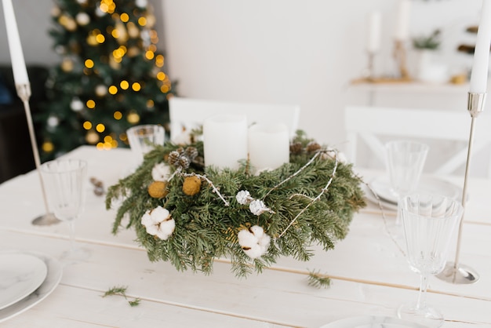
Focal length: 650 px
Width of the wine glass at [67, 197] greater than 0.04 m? yes
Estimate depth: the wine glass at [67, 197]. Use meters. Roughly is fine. 1.2 m
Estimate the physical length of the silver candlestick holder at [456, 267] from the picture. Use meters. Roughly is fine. 0.3 m
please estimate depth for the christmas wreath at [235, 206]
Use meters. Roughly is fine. 1.1 m
